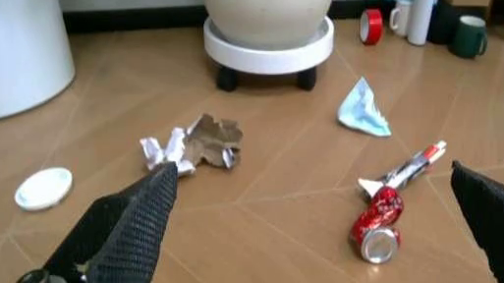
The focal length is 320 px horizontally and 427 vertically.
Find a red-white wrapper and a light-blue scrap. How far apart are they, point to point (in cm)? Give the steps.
Red-white wrapper: pixel (413, 166), depth ≈ 64.0 cm
Light-blue scrap: pixel (364, 111), depth ≈ 79.0 cm
Difference in the image plane ≈ 11.9 cm
Depth difference = 79.0 - 64.0 = 15.0 cm
Distance = sqrt(difference in the image plane^2 + depth difference^2) = sqrt(11.9^2 + 15.0^2) = 19.1 cm
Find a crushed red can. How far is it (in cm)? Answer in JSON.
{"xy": [378, 221], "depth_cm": 53.9}
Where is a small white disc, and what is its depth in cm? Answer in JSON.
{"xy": [43, 187], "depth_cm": 62.6}
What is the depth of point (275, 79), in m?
0.973
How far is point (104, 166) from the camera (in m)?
0.687
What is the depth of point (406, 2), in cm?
118.1
